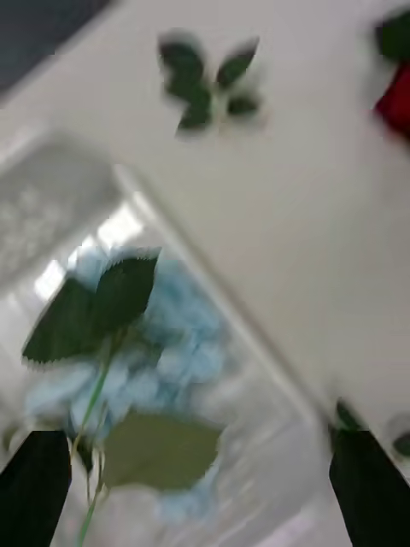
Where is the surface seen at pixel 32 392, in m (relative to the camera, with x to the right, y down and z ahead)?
(-0.186, 0.131, 0.364)

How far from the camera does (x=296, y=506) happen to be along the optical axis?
353 mm

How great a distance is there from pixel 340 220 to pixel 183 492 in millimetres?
340

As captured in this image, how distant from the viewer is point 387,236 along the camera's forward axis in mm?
379

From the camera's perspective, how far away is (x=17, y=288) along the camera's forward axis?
0.381 metres

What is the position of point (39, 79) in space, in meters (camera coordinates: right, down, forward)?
(-0.204, -0.243, 0.414)

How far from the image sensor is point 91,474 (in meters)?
0.353

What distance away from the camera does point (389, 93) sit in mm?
363

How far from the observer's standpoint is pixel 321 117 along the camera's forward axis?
1.300 feet

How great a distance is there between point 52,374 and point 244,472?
23.2 cm

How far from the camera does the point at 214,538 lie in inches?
13.82

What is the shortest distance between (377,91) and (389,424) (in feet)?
1.257

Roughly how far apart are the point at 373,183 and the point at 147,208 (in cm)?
26.5

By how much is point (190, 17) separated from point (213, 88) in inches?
3.98

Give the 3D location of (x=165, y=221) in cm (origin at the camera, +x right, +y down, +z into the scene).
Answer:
(-4.4, -6.0, 39.0)

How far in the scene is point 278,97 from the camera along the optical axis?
0.401 meters

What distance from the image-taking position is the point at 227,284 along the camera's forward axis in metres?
0.381

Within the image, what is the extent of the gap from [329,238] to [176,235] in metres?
0.175
